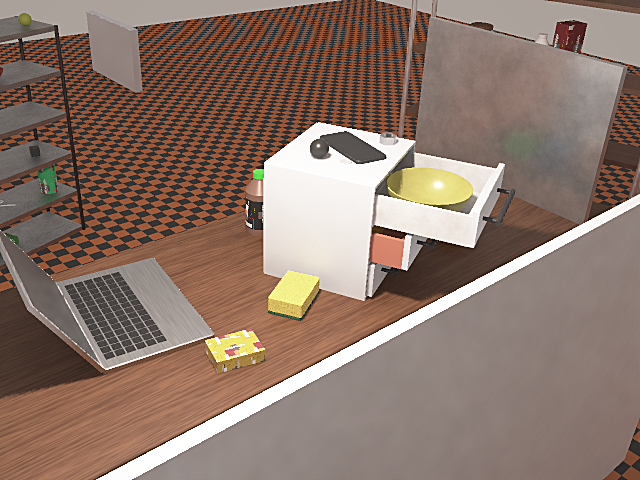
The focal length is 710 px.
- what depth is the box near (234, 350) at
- 1.24 meters.
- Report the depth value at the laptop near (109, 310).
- 1.35 meters.
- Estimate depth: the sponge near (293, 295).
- 1.37 meters.
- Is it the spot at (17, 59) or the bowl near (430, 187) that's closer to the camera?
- The bowl near (430, 187).
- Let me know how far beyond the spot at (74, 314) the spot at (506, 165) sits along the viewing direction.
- 0.56 meters.
